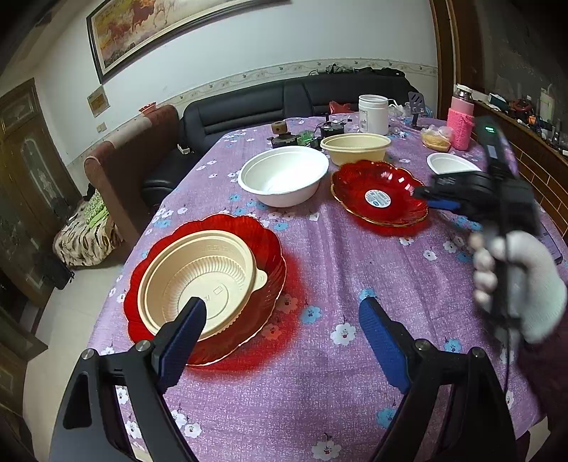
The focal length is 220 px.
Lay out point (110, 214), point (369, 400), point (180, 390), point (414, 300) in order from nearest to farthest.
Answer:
point (369, 400) < point (180, 390) < point (414, 300) < point (110, 214)

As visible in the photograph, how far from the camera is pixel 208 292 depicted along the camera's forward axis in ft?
0.829

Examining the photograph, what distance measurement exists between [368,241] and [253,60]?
175.1cm

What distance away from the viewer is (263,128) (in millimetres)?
686

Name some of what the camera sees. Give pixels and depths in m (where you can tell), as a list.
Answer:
- purple flowered cloth (318, 391): 0.157 m
- cream bowl (355, 147)
- red plate (270, 280): 0.204 m
- large white bowl (284, 178): 0.398 m
- pink-sleeved bottle (460, 124)
- white jar (372, 113): 0.466 m

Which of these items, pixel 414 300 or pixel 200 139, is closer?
pixel 414 300

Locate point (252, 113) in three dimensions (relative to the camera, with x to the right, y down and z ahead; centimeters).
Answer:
(-21.6, -90.1, 136.8)

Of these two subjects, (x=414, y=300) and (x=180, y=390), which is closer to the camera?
(x=180, y=390)

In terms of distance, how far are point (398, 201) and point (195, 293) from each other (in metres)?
0.326

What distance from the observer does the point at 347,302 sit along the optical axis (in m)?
0.216

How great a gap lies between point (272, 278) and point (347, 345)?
98mm

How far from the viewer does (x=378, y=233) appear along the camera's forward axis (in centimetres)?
27.8

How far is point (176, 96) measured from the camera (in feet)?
4.767

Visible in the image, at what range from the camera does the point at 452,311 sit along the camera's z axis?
6.95 inches

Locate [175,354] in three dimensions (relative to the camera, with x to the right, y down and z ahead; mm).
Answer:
(-45, 48, 73)

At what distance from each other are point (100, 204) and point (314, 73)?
2.138 metres

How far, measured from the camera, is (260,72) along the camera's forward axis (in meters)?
1.339

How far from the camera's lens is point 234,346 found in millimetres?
159
